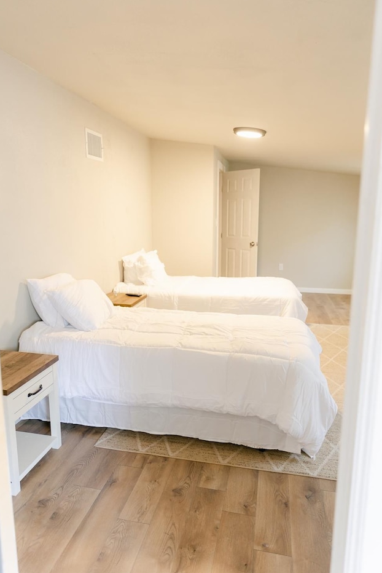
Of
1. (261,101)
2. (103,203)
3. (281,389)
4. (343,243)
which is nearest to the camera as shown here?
(281,389)

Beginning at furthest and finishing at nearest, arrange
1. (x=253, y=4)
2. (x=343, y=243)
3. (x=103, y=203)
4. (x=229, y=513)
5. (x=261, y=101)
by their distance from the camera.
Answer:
(x=343, y=243) → (x=103, y=203) → (x=261, y=101) → (x=229, y=513) → (x=253, y=4)

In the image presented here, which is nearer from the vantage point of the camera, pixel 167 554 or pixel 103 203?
pixel 167 554

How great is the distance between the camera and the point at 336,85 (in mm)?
2319

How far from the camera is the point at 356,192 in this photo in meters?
6.45

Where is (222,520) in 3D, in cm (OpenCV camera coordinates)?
(15, 108, 182)

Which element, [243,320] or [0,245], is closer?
[0,245]

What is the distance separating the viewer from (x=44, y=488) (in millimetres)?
2015

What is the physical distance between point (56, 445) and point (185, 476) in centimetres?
80

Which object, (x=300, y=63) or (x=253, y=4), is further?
(x=300, y=63)

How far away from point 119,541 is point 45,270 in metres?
1.85

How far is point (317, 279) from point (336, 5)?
569 centimetres

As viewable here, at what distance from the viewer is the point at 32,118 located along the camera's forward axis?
266 cm

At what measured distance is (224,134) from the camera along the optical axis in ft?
13.9

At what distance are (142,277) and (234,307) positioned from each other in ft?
3.51

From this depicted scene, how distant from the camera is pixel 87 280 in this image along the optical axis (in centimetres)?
308

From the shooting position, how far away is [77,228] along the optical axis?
3.29m

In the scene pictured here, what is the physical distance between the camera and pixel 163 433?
2.45m

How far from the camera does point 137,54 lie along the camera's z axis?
2.19 metres

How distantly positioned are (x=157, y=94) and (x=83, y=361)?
2.02 meters

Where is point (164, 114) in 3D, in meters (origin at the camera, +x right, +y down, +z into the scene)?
(-0.24, -1.57, 3.57)

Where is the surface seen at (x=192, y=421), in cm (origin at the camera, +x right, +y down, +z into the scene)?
(1, 82, 240)

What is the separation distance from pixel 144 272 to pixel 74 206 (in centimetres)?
119
